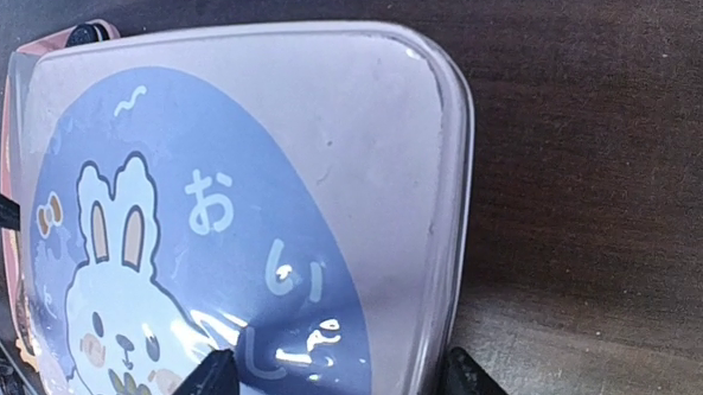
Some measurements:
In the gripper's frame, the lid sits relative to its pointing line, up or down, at 42 mm up.
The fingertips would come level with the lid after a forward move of 18 mm.
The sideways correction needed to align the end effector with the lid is 21 mm to the left.
